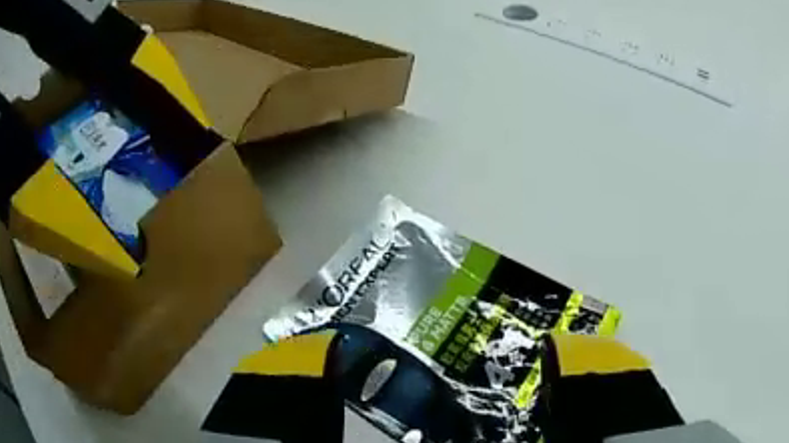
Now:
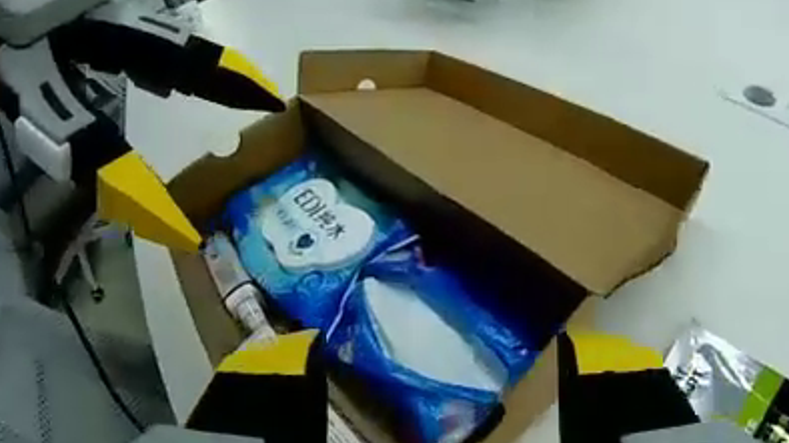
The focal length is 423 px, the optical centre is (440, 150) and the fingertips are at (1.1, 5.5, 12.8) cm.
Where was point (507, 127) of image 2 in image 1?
[255, 53]
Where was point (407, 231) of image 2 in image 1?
[142, 134]
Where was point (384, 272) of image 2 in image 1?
[119, 165]
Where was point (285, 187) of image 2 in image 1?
[76, 123]
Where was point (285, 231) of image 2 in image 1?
[68, 154]
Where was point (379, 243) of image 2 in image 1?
[122, 145]
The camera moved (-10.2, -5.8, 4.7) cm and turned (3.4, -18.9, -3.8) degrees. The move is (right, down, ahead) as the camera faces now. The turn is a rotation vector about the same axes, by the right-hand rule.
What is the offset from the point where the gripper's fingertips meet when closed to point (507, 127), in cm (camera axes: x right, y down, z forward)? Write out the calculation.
Same point in image 1: (255, 53)
Lens distortion: too large to triangulate
Depth by eye ≈ 36.6 cm
Right of the camera = (x − centre x) × depth / focal length = (507 − 440) × 36.6 / 423 = 5.8 cm
Down from the camera = (y − centre y) × depth / focal length = (127 − 150) × 36.6 / 423 = -2.0 cm
Offset = (right, down, depth) − fingertips = (5.8, -2.0, 36.6) − (1.1, 5.5, 12.8) = (4.7, -7.5, 23.8) cm
Would closing now pinch that exact spot? no
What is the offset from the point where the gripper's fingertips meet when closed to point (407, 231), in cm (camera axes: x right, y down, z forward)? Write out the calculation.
Same point in image 1: (142, 134)
Lens distortion: too large to triangulate
Depth by eye ≈ 26.6 cm
Right of the camera = (x − centre x) × depth / focal length = (407 − 440) × 26.6 / 423 = -2.1 cm
Down from the camera = (y − centre y) × depth / focal length = (231 − 150) × 26.6 / 423 = 5.1 cm
Offset = (right, down, depth) − fingertips = (-2.1, 5.1, 26.6) − (1.1, 5.5, 12.8) = (-3.2, -0.4, 13.8) cm
Would closing now pinch that exact spot? no
